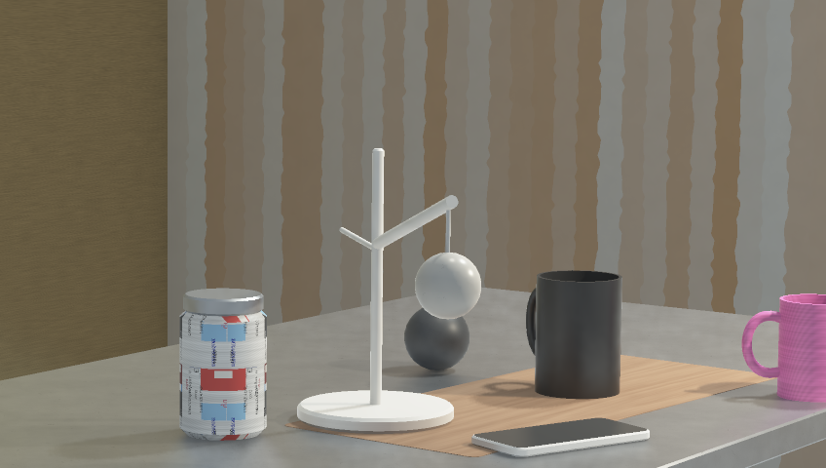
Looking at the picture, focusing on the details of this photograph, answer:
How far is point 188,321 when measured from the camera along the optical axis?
231.1 centimetres

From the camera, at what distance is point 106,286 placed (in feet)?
21.620

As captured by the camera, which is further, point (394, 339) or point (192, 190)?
point (192, 190)

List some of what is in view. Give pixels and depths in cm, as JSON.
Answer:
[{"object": "phone", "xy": [560, 437], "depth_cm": 230.4}]

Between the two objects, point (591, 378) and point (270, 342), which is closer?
point (591, 378)

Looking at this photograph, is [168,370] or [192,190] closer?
[168,370]

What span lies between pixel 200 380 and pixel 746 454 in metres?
0.492

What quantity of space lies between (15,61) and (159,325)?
0.895 meters

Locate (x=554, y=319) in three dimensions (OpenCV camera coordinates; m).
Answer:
(0.136, 0.082, 2.530)

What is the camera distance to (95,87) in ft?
21.310

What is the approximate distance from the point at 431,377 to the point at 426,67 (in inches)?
146.69

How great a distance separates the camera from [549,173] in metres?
6.175

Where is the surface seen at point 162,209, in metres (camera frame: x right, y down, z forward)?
(-0.642, -0.064, 6.761)

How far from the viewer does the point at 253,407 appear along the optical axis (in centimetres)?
232.1

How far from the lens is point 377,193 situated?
238.9 centimetres

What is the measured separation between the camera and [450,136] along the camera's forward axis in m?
6.309

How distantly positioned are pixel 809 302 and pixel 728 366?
6.64 inches

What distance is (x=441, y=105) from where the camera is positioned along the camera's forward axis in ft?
20.713
